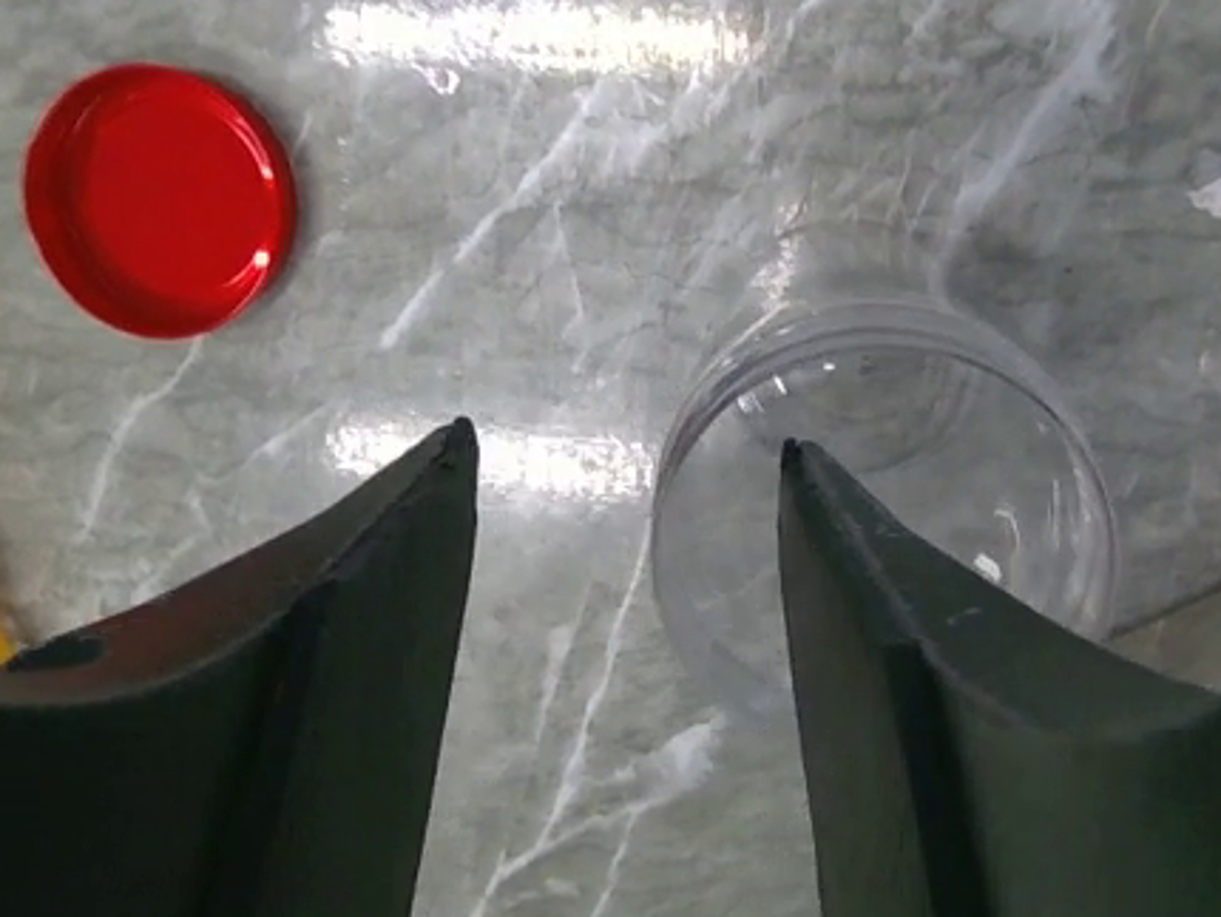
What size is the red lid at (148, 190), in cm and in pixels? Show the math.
True size ≈ 6.4 cm
Opposite edges: (58, 100), (253, 294)
Size in pixels = √((253 − 58)² + (294 − 100)²) = 275 px
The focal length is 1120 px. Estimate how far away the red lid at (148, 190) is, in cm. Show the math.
Distance from the camera = focal length × true size / size in pixels = 1120 × 6.4 / 275 = 26.1 cm
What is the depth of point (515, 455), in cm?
27.7
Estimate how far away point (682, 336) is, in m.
0.266
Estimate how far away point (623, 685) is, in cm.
28.6
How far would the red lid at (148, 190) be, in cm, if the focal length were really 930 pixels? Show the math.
Distance from the camera = focal length × true size / size in pixels = 930 × 6.4 / 275 = 21.6 cm
